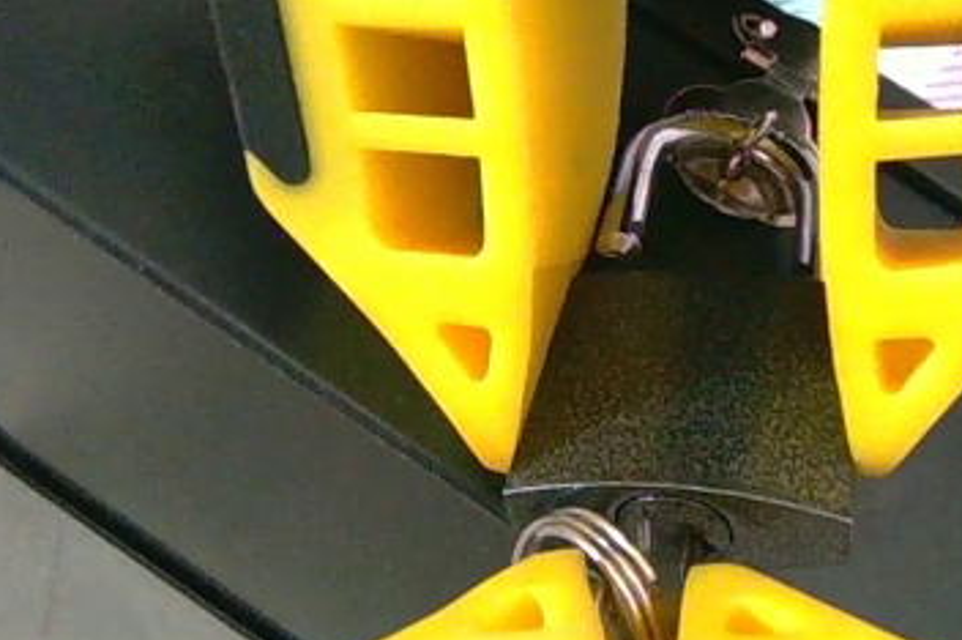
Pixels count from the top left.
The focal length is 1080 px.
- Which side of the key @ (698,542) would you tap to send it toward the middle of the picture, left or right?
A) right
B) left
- A) right
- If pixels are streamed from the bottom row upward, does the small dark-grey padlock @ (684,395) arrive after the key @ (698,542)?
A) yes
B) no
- A) yes
